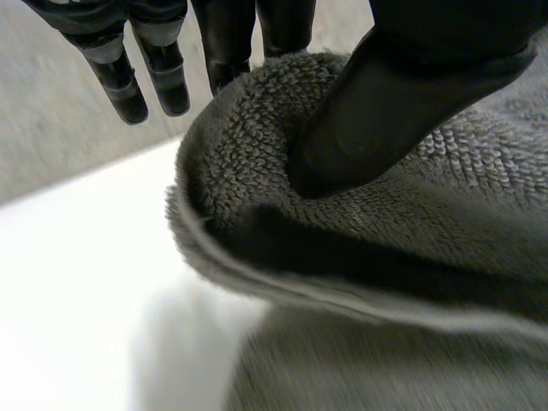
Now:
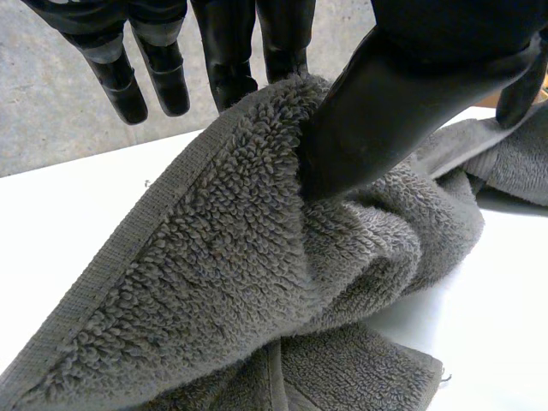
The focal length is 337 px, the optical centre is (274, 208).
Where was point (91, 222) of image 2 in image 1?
[155, 224]
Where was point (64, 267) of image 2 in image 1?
[141, 276]
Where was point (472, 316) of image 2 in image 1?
out of view
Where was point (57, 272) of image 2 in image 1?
[136, 283]
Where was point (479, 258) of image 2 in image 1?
out of view
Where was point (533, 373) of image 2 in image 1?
out of view
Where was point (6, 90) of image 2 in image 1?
[45, 96]
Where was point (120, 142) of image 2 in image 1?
[161, 137]
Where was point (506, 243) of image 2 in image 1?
out of view
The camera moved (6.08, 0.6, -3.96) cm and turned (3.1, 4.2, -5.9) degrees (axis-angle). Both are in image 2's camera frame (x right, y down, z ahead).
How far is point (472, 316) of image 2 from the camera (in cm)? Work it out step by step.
Same point in image 1: out of view, so can't triangulate
Depth by eye ≈ 20.5 cm
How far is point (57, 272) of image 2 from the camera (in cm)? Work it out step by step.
Same point in image 1: (136, 283)
Lens distortion: small
Without the rotation = (136, 283) rotated by (-3.1, -4.2, 5.9) degrees = (96, 289)
Disparity in x = 96 - 57 = 39 px
Pixels from centre = 96 - 274 = -178 px
Depth = (focal length · move right - pixels from centre · move ahead) / disparity = (337 · 6.08 - (-178) · (-3.96)) / 39 = (2048.96 - 704.88) / 39 = 1344.08 / 39 = 34.5 cm
